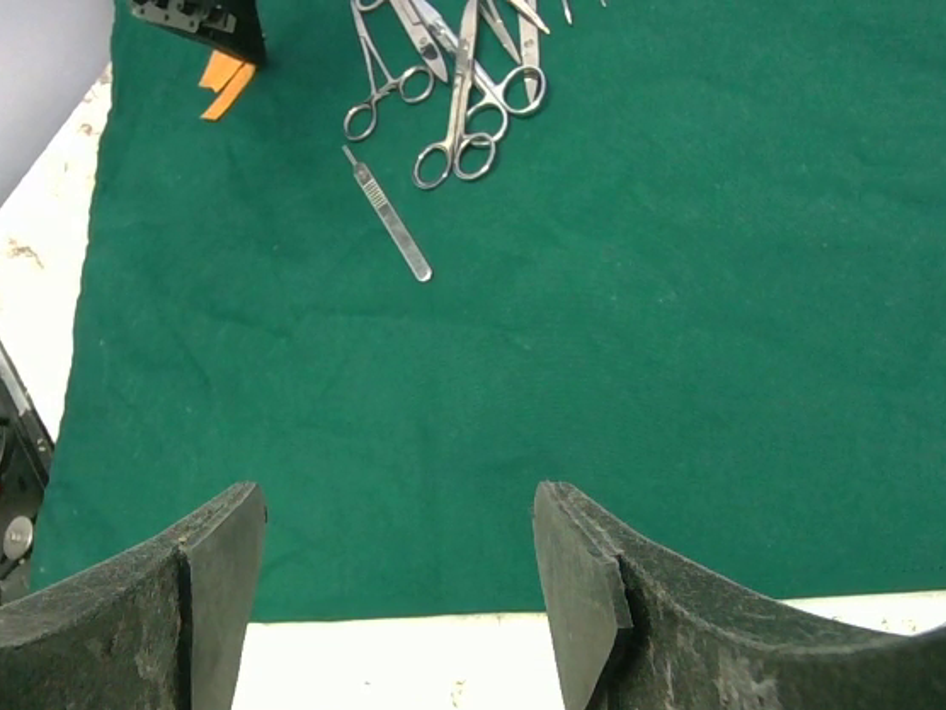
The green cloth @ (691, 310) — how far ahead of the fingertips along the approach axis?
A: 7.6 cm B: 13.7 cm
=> B: 13.7 cm
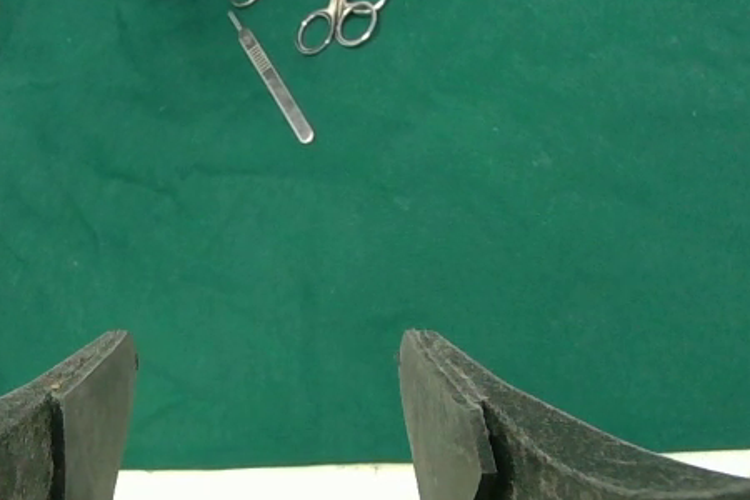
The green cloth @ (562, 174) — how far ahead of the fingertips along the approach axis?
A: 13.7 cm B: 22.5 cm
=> A: 13.7 cm
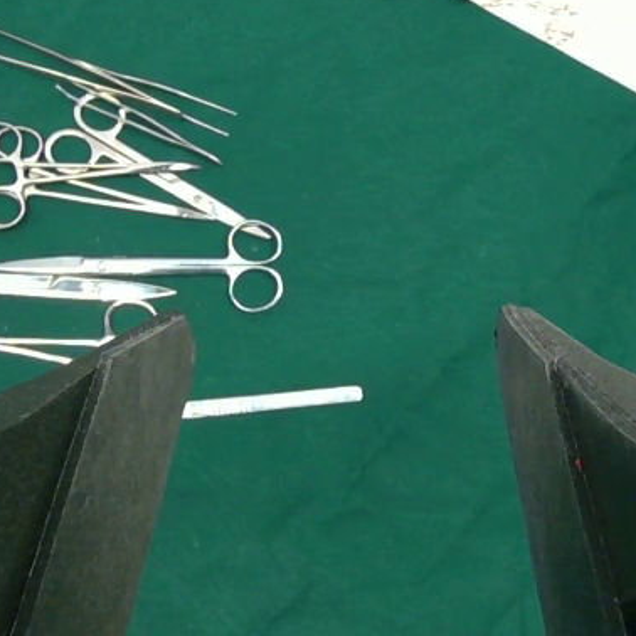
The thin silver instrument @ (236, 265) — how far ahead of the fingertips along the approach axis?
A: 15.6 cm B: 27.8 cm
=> A: 15.6 cm
